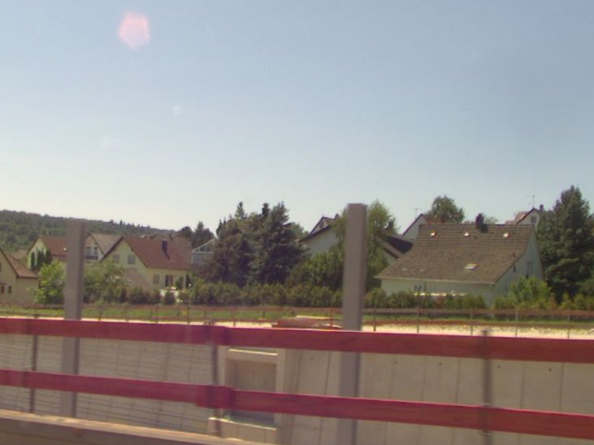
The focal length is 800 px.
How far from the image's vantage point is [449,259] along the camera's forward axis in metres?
68.7

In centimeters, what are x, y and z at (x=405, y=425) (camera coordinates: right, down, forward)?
(417, 772, 3205)

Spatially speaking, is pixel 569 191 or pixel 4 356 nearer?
pixel 4 356

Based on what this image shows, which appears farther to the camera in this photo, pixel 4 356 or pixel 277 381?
pixel 4 356

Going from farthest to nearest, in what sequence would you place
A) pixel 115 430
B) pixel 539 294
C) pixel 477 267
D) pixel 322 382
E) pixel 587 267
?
pixel 587 267
pixel 477 267
pixel 539 294
pixel 115 430
pixel 322 382

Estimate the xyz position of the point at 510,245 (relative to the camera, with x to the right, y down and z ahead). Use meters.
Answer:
(17.24, 1.93, 69.10)

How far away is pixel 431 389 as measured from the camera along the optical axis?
32078 millimetres

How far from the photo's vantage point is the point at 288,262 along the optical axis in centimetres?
8009

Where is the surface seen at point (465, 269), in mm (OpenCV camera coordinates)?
(12999, 3681, 65454)

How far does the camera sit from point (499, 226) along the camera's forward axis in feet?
233

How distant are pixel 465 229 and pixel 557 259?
9126 millimetres

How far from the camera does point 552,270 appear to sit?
73.8 metres

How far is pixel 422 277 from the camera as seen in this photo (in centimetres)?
6466

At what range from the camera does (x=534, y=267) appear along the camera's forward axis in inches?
2786

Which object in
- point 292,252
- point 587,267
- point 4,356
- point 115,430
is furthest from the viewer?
point 292,252

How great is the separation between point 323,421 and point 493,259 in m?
37.2

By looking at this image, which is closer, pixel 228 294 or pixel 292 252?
pixel 228 294

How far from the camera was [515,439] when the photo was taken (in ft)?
99.7

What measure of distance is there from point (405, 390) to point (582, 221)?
4838cm

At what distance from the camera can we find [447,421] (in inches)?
1240

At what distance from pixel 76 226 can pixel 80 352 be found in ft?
6.84

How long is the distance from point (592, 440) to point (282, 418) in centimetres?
1167

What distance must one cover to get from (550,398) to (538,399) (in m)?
0.41
